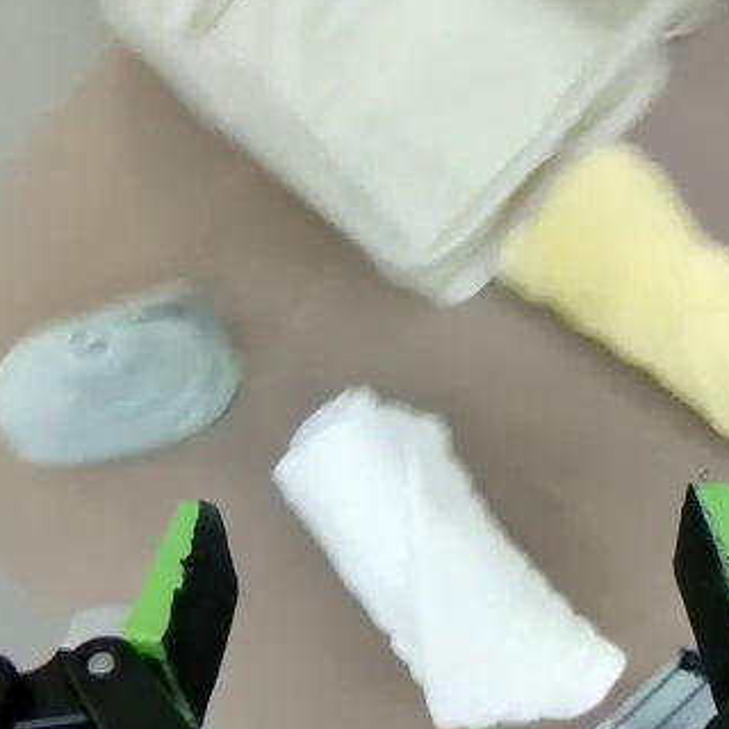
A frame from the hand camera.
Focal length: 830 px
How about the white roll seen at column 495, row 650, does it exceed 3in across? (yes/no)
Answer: yes
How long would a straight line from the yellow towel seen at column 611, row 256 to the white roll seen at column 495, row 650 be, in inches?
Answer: about 9.2in
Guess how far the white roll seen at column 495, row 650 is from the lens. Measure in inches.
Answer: about 17.3in
